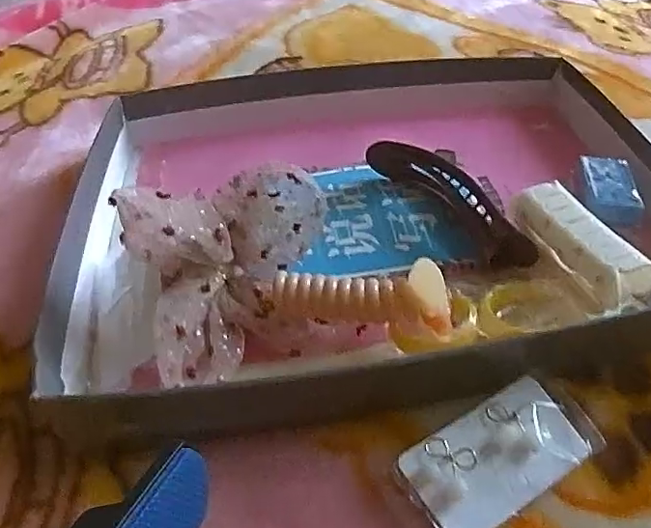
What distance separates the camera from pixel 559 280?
0.241 meters

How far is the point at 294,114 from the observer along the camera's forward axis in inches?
14.88

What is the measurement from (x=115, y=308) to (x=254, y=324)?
0.255 feet

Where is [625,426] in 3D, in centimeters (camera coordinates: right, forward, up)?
(12.1, 21.5, -6.7)

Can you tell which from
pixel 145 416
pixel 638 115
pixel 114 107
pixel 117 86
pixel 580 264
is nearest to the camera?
pixel 145 416

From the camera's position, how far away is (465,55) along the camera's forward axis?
46.0cm

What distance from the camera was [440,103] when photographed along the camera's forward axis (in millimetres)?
384

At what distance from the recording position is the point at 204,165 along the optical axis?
0.355 meters

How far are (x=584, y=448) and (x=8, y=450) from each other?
0.237 metres

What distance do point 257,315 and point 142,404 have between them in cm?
6.2

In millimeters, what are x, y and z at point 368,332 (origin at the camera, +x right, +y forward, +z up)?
(18, 251, -29)

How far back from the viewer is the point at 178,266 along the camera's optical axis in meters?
0.232

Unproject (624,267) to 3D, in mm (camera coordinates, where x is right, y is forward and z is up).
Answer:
(119, 218, -1)

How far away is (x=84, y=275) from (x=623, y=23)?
56.1 centimetres

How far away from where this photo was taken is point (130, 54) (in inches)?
19.33

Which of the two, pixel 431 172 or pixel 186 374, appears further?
pixel 431 172

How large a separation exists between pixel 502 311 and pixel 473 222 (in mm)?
51

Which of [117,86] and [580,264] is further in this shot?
[117,86]

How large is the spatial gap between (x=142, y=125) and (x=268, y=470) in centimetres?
24.7

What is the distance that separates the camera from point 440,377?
0.692 feet

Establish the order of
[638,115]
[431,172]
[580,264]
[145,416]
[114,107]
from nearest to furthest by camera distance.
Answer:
[145,416] → [580,264] → [431,172] → [114,107] → [638,115]

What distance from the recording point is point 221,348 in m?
0.230
